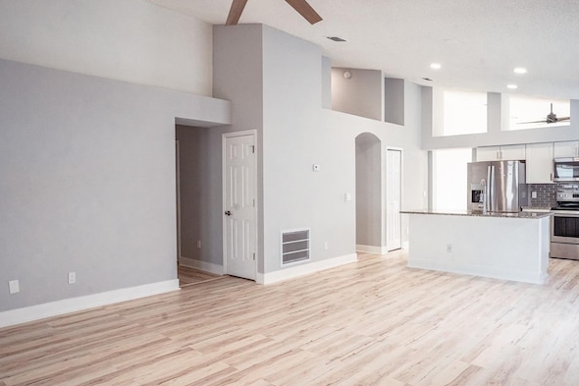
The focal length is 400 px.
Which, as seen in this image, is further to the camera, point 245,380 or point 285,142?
point 285,142

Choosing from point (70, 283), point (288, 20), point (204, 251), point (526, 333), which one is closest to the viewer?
point (526, 333)

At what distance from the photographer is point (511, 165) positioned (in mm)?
7670

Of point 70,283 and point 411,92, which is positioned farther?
point 411,92

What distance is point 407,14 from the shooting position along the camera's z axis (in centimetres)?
431

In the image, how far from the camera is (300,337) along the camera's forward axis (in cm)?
357

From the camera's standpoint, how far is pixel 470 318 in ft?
13.3

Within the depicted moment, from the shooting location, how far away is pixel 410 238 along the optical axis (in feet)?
21.9

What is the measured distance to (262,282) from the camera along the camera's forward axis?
5.54m

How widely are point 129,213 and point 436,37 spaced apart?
4297 mm

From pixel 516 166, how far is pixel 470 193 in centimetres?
100

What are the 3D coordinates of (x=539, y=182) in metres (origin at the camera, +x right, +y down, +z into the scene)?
(4.74, -0.21, 7.66)

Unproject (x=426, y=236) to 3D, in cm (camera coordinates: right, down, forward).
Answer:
(220, 69, 647)

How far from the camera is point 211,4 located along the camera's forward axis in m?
5.01

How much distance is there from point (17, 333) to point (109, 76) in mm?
2936

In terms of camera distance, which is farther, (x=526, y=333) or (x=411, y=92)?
(x=411, y=92)

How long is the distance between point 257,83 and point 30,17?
8.69ft

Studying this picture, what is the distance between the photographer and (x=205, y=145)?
625 cm

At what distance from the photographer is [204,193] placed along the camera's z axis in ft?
20.7

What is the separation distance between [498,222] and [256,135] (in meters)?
3.64

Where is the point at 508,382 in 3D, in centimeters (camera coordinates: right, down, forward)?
(148, 127, 272)

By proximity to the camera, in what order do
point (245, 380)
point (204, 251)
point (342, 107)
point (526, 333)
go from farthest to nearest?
point (342, 107) → point (204, 251) → point (526, 333) → point (245, 380)

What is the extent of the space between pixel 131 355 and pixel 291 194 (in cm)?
329
